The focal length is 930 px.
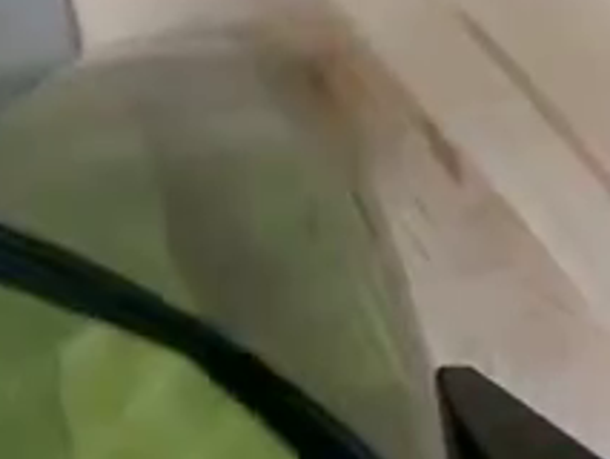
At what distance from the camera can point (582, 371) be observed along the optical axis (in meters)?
0.21

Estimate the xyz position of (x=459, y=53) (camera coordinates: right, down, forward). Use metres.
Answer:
(0.032, -0.036, 0.192)

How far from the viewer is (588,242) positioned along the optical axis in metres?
0.20

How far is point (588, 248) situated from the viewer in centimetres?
19.9

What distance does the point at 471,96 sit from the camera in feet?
0.64

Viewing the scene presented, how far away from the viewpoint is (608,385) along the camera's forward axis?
0.678 feet

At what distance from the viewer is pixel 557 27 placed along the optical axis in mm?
188

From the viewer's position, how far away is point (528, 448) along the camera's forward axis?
3.17 inches

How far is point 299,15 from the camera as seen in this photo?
195mm

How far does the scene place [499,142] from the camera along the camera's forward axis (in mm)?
196

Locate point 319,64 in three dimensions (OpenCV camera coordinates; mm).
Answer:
(3, -35, 197)
